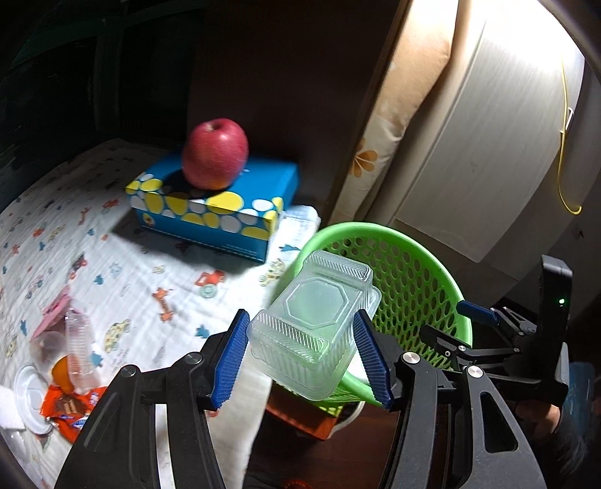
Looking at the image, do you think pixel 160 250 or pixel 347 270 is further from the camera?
pixel 160 250

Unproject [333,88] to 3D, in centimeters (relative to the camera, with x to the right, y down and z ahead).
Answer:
(4.8, -23.9, 26.6)

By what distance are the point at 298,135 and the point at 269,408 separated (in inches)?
20.67

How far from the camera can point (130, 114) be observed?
0.474 metres

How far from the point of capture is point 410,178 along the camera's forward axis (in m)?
0.570

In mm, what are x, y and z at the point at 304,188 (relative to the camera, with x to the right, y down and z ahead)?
(7, -117, 390)

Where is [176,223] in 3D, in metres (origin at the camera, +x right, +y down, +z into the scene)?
(-0.170, -0.045, 0.284)

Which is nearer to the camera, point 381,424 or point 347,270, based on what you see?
point 347,270

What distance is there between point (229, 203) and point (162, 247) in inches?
5.45

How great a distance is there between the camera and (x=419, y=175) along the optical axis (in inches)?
20.68

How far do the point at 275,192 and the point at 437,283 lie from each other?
11.41 inches

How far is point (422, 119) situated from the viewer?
0.536m

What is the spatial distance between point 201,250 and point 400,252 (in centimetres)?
31.5

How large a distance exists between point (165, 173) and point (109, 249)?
0.493ft

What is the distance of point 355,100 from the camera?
27.1 centimetres

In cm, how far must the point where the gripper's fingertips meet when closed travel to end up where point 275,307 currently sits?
1.6

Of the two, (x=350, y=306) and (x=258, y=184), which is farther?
(x=258, y=184)

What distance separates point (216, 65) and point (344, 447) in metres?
1.086

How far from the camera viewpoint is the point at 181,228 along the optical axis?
0.958 feet

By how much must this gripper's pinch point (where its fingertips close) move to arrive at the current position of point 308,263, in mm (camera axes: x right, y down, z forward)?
(6, -30, 28)

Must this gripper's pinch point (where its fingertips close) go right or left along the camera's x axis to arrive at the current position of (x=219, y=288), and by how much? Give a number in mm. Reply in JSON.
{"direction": "left", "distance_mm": 100}

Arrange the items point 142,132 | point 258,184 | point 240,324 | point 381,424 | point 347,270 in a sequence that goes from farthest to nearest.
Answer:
point 381,424 → point 142,132 → point 258,184 → point 347,270 → point 240,324

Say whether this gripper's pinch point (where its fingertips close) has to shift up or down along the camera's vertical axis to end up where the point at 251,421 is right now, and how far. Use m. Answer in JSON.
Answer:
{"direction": "down", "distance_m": 0.127}

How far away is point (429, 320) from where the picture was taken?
1.111ft

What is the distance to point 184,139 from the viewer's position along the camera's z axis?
50.4cm

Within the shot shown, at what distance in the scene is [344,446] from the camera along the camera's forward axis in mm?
606

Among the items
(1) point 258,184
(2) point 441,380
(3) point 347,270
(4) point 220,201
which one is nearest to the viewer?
(2) point 441,380
